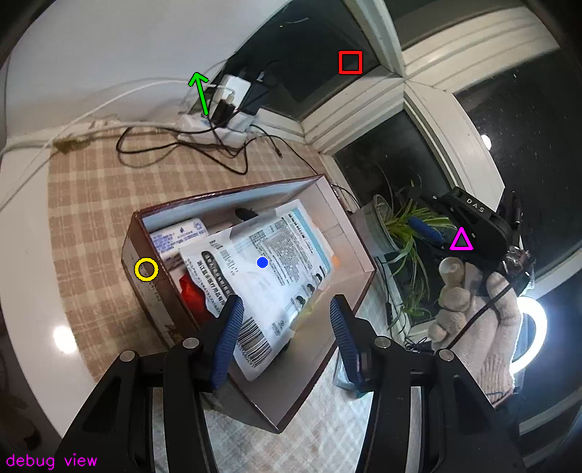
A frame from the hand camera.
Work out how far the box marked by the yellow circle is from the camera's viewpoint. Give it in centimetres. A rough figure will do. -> 13 cm
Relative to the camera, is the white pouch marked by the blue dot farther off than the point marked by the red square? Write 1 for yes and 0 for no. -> 0
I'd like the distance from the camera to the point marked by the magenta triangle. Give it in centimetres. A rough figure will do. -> 49 cm
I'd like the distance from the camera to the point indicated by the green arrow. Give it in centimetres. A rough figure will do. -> 22 cm
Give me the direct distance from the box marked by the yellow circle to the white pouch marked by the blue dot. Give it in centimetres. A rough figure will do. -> 11 cm
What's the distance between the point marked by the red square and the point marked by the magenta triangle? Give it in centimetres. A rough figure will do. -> 55 cm
